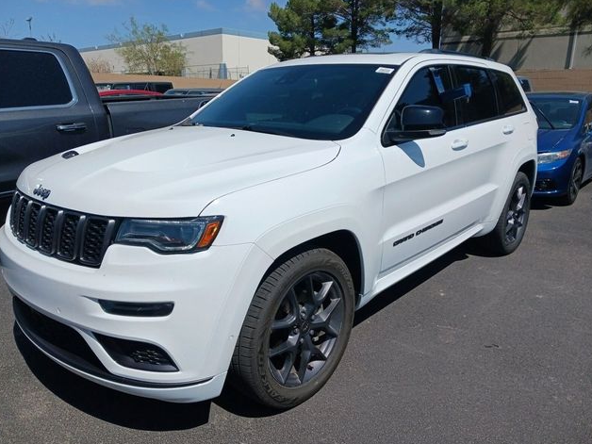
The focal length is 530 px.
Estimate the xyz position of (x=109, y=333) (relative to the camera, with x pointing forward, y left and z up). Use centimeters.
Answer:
(220, 78, -47)

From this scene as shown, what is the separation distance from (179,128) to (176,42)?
73.1m

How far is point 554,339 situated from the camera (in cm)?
357

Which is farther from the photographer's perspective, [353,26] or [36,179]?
[353,26]

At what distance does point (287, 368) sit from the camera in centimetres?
273

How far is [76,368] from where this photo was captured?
2405 millimetres

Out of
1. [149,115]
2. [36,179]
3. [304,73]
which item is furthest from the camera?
[149,115]

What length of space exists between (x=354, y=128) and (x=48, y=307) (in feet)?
6.17

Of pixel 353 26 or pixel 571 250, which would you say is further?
pixel 353 26

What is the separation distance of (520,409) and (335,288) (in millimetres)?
1180

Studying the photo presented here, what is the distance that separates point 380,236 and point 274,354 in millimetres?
974

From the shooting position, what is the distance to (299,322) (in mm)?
2731

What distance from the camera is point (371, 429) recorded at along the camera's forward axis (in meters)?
2.66

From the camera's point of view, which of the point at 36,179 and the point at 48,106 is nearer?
the point at 36,179

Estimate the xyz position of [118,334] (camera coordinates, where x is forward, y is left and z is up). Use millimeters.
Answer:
(2191, 741, -468)

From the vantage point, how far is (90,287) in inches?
86.1

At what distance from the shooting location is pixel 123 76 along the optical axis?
37475mm

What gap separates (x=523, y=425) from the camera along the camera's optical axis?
2.69 meters

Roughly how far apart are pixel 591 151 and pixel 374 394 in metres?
6.55

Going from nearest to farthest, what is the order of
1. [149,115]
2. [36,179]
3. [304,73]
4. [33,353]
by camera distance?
[36,179], [33,353], [304,73], [149,115]

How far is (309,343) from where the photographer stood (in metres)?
2.83

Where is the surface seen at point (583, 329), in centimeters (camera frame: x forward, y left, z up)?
(371, -202, -76)

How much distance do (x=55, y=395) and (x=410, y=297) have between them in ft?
8.66
